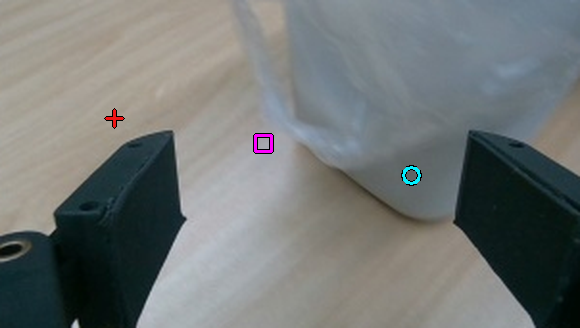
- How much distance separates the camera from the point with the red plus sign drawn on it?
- about 24.6 cm
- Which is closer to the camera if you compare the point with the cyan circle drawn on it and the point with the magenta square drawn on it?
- the point with the cyan circle drawn on it
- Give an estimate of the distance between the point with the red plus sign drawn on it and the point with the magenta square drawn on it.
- about 9.3 cm
